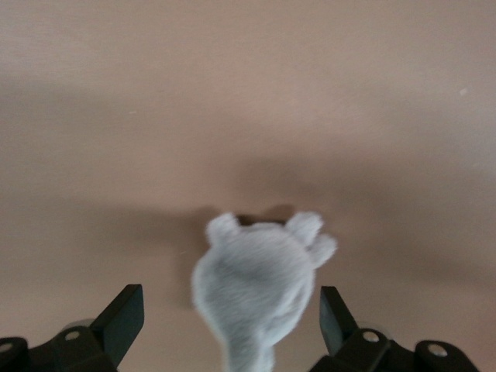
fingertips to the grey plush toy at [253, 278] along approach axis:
3.3 cm.
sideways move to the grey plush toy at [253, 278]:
1.2 cm right.
